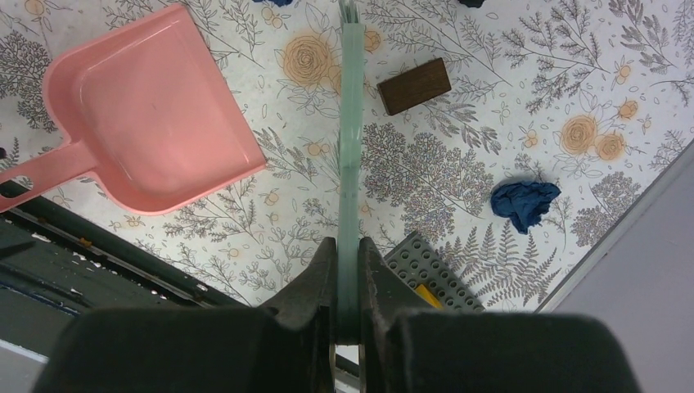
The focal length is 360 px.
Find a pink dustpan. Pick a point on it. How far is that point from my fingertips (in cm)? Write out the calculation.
Where the fingertips would meet: at (348, 244), depth ≈ 14.9 cm
Pink dustpan: at (146, 114), depth ≈ 30.2 cm
Ahead = object depth - fingertip depth = 30.2 - 14.9 = 15.3 cm
Right of the fingertips ≈ -17.5 cm
Down from the fingertips ≈ -9.3 cm
Distance = √(ahead² + right² + down²) = √(15.3² + (-17.5)² + (-9.3)²) = 25.0 cm
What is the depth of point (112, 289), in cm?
34.4
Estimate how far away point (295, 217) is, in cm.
34.7
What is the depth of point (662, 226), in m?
0.400
